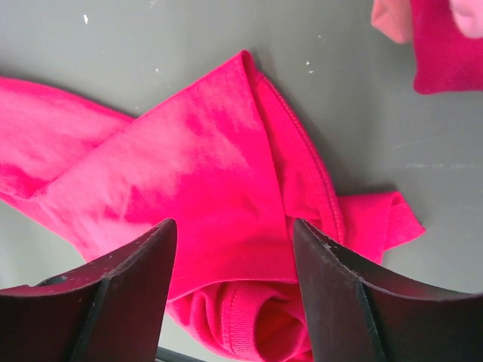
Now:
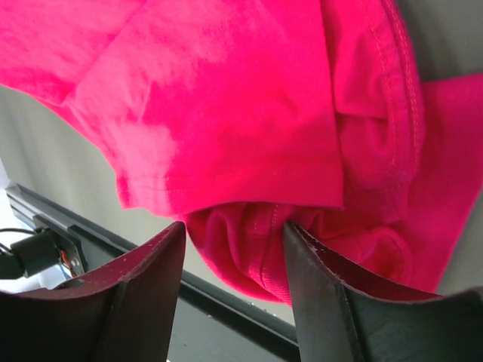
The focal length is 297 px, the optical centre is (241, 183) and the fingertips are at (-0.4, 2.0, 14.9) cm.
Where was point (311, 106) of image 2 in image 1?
[268, 211]
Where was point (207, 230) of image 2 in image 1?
[192, 309]
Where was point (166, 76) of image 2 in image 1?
[145, 182]
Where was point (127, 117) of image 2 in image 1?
[105, 214]
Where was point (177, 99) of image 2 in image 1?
[157, 202]
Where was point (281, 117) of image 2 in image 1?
[247, 218]
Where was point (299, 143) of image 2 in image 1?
[261, 236]
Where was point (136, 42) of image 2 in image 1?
[117, 155]
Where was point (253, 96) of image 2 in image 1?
[224, 202]
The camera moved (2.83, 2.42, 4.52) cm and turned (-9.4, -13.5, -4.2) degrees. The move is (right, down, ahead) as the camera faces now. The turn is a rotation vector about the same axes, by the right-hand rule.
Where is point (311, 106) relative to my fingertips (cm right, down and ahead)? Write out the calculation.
In image 1: (268, 211)
Lens distortion: small
Without the rotation = (268, 211) rotated by (9.4, 13.5, 4.2) degrees = (341, 167)
Disparity in y = 167 - 106 = 61 px
Pixels from centre = 167 - 183 = -16 px
Depth = (focal length * move down - pixels from centre * move ahead) / disparity = (297 * 2.42 - (-16) * 4.52) / 61 = (718.74 - (-72.32)) / 61 = 791.06 / 61 = 13.0 cm
Right of the camera = (x - centre x) * depth / focal length = (311 - 241) * 13.0 / 297 = 3.1 cm
Down from the camera = (y - centre y) * depth / focal length = (106 - 183) * 13.0 / 297 = -3.4 cm
Offset = (right, down, depth) - fingertips = (3.1, -3.4, 13.0) - (-0.4, 2.0, 14.9) = (3.5, -5.4, -1.9) cm
Would closing now pinch that exact spot? no
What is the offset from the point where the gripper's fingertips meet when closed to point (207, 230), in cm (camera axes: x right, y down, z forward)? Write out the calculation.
In image 1: (192, 309)
Lens distortion: small
Without the rotation = (192, 309) rotated by (9.4, 13.5, 4.2) degrees = (256, 252)
Disparity in x = 256 - 207 = 49 px
Pixels from centre = 256 - 241 = 15 px
Depth = (focal length * move right - pixels from centre * move ahead) / disparity = (297 * 2.83 - 15 * 4.52) / 49 = (840.51 - 67.8) / 49 = 772.71 / 49 = 15.8 cm
Right of the camera = (x - centre x) * depth / focal length = (207 - 241) * 15.8 / 297 = -1.8 cm
Down from the camera = (y - centre y) * depth / focal length = (230 - 183) * 15.8 / 297 = 2.5 cm
Offset = (right, down, depth) - fingertips = (-1.8, 2.5, 15.8) - (-0.4, 2.0, 14.9) = (-1.4, 0.5, 0.9) cm
Would closing now pinch that exact spot? maybe
